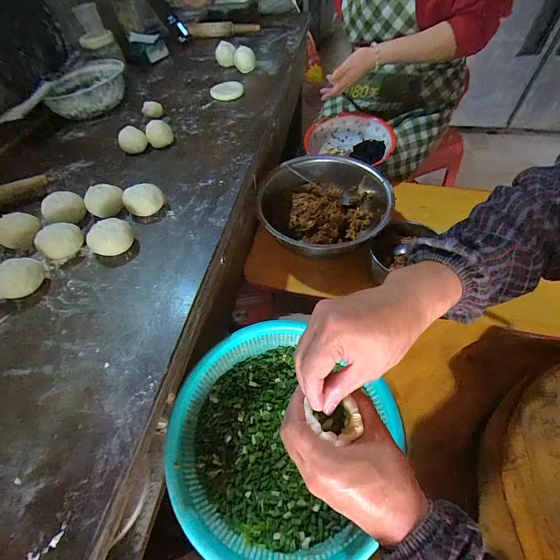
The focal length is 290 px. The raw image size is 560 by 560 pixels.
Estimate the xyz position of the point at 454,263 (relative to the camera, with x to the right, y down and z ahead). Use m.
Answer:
(0.156, -0.014, 0.263)

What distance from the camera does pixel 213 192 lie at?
525mm

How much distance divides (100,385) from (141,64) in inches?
46.01

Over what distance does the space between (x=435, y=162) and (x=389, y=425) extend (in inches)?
38.50

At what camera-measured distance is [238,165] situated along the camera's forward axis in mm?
568

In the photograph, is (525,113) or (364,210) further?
(525,113)

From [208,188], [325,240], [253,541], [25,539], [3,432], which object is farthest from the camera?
[325,240]

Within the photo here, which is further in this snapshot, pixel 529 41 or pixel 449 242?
pixel 529 41

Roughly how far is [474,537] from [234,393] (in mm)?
321

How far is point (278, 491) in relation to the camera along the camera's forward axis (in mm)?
375

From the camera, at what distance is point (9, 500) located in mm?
263

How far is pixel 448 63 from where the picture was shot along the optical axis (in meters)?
0.783

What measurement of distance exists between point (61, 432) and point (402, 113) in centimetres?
98.9

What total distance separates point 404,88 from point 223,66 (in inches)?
21.20

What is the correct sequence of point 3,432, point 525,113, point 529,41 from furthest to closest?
point 525,113 > point 529,41 > point 3,432

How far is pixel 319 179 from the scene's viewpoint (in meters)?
0.716

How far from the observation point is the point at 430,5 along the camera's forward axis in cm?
65.7

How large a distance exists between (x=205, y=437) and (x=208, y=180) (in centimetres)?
42.7

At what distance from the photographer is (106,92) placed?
0.733 m

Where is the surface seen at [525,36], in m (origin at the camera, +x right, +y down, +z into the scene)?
(1.236, -1.224, 1.482)

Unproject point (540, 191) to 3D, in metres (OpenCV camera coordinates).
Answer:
(0.244, -0.083, 0.277)

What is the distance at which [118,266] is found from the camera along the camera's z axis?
0.429m

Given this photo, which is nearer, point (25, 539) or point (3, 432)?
point (25, 539)
